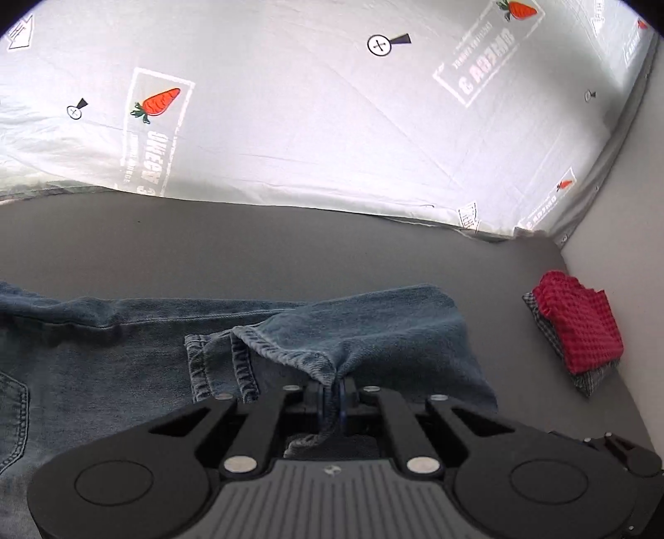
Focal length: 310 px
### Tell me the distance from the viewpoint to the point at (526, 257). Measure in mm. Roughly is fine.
~633 millimetres

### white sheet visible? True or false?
True

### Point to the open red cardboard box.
No open red cardboard box in view

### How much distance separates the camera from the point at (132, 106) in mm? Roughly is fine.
~263 millimetres

